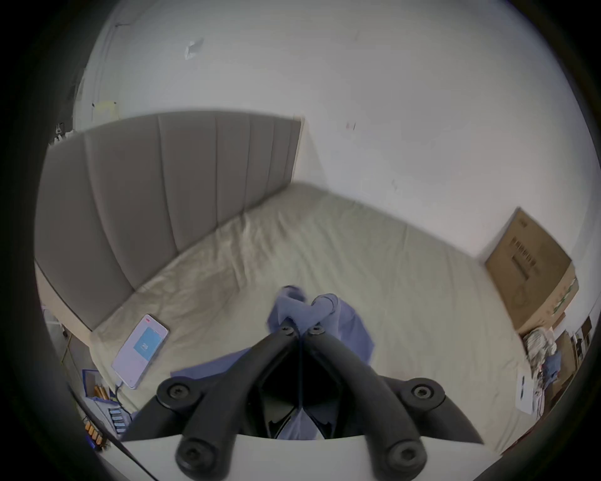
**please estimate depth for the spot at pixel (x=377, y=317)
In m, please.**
The depth is 0.386 metres.

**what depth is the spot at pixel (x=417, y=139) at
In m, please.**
The depth is 0.692 metres.

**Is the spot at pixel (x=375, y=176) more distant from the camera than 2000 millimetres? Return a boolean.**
false

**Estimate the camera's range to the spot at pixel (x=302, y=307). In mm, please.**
I'd estimate 118 millimetres.

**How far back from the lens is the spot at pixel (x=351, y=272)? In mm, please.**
About 497 millimetres.

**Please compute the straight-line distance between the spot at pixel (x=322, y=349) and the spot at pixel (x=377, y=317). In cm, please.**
It comes to 38.7 centimetres.

